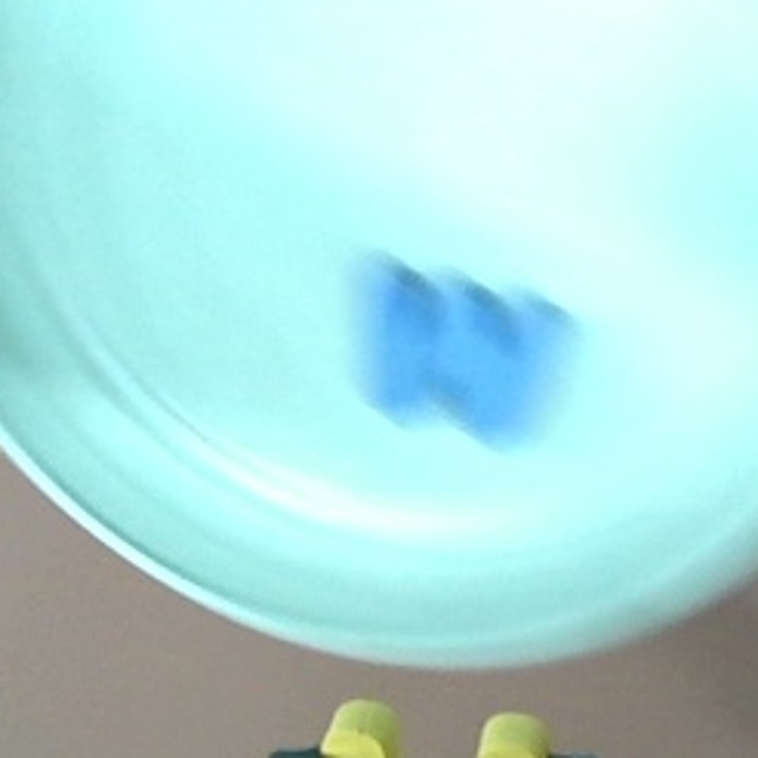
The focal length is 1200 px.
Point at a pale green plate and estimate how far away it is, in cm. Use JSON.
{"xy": [69, 426], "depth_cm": 25.8}
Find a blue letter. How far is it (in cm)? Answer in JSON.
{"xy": [463, 346], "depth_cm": 23.6}
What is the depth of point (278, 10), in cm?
22.5
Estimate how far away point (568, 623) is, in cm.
23.8
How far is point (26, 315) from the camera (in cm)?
25.6
